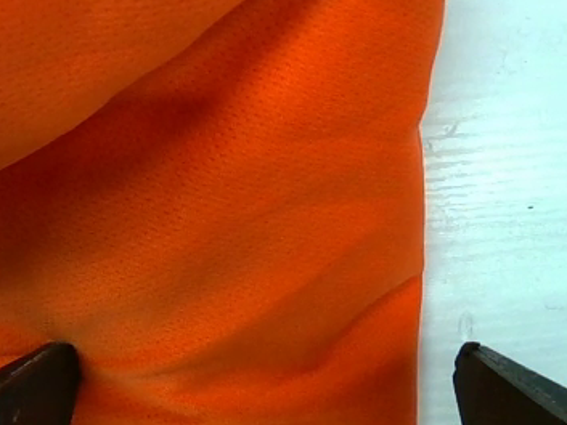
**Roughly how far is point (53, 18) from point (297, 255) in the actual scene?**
About 6.4 cm

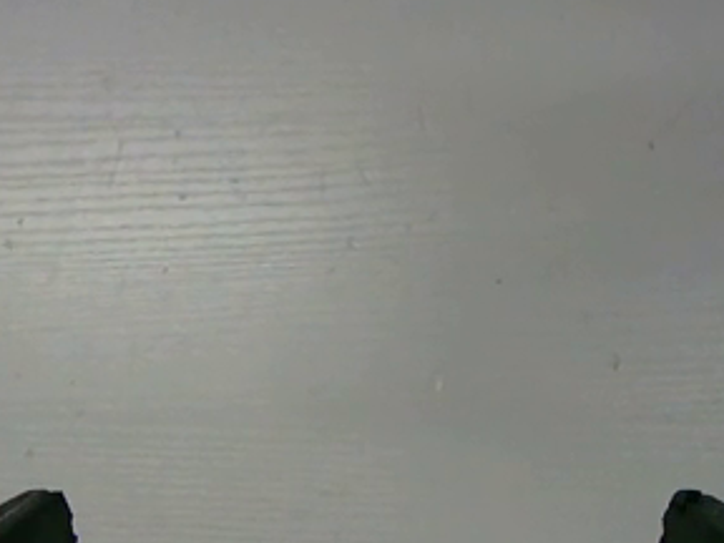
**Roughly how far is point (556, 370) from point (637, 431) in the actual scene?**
About 2.9 cm

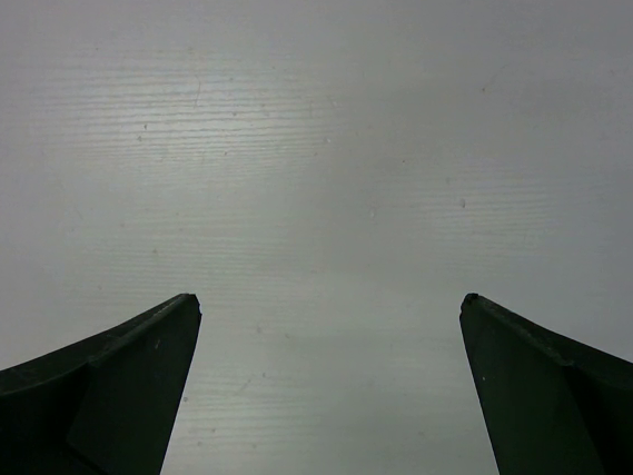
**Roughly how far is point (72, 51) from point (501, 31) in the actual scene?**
About 25.3 cm

